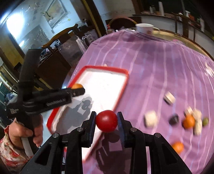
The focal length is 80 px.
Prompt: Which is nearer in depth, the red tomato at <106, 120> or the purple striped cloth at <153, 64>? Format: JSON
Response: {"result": "red tomato"}

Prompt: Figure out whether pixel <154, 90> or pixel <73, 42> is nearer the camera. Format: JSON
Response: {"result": "pixel <154, 90>"}

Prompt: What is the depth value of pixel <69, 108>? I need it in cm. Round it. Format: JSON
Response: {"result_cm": 27}

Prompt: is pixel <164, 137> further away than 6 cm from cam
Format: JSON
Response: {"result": true}

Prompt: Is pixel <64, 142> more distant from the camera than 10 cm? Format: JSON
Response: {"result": false}

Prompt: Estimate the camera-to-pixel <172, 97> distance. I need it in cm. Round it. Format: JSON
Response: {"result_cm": 16}

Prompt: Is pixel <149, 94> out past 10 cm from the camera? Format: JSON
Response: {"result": true}

